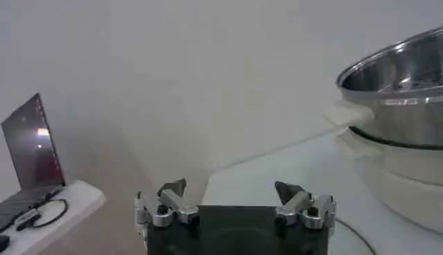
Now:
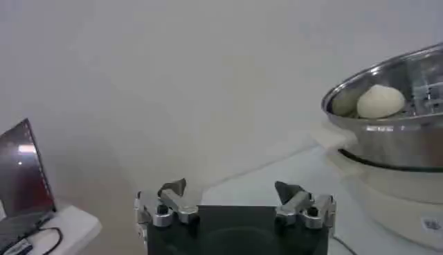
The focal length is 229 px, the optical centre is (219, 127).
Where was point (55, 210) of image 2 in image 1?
[64, 184]
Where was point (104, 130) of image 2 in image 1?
[113, 110]
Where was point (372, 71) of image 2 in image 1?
[396, 48]
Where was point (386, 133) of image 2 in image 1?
[408, 106]
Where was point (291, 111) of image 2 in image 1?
[304, 94]
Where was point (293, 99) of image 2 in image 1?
[306, 82]
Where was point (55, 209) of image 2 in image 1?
[64, 183]
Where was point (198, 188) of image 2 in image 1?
[205, 172]
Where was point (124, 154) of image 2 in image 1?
[132, 134]
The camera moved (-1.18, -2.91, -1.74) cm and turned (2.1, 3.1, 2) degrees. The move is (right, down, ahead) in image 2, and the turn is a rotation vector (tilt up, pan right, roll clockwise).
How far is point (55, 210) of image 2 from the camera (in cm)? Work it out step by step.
Same point in image 1: (64, 184)
Lens distortion: small
Without the rotation = (64, 184) rotated by (-2.1, -3.1, -2) degrees = (46, 201)
Shift in x = 46 - 55 = -9 px, too small to triangulate
Depth by eye ~ 61.0 cm
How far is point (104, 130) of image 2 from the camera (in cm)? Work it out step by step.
Same point in image 1: (113, 110)
Lens distortion: small
Without the rotation = (113, 110) rotated by (-2.1, -3.1, -2) degrees = (97, 122)
Shift in y = 122 - 130 = -8 px, too small to triangulate
Depth by eye ~ 78.6 cm
